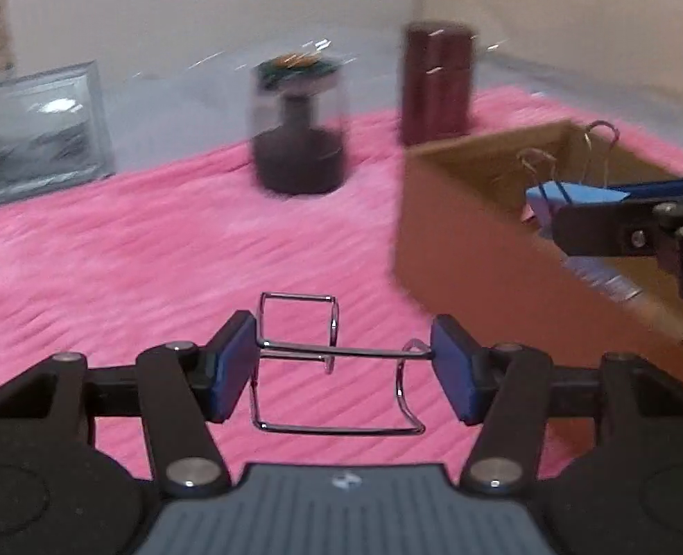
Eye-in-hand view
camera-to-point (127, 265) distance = 478 mm
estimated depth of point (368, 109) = 876 mm
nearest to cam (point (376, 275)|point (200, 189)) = point (376, 275)
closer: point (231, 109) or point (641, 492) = point (641, 492)
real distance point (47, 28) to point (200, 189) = 757 mm
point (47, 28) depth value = 955 mm
